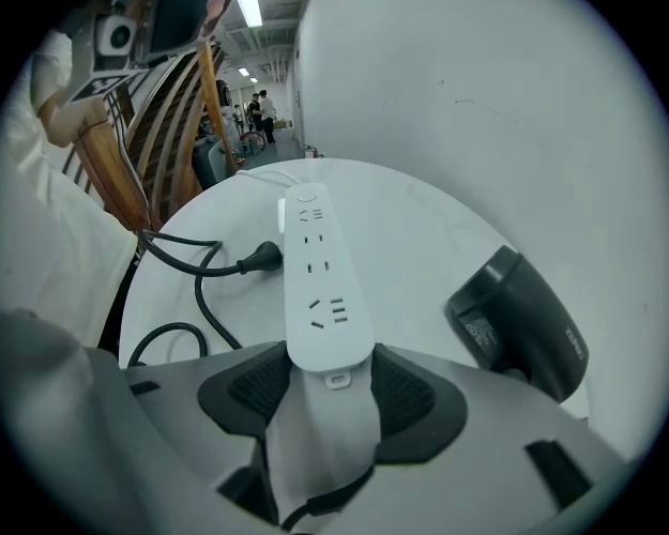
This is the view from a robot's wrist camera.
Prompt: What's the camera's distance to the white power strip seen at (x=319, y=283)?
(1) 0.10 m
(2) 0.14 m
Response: 1

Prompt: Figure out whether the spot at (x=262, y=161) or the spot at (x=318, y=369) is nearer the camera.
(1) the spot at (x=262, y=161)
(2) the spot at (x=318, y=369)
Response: 2

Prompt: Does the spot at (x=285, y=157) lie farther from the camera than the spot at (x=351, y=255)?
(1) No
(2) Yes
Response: 2

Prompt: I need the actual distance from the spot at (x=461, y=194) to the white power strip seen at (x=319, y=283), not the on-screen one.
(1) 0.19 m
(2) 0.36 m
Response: 2

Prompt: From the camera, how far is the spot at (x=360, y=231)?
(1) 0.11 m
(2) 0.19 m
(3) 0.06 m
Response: 2

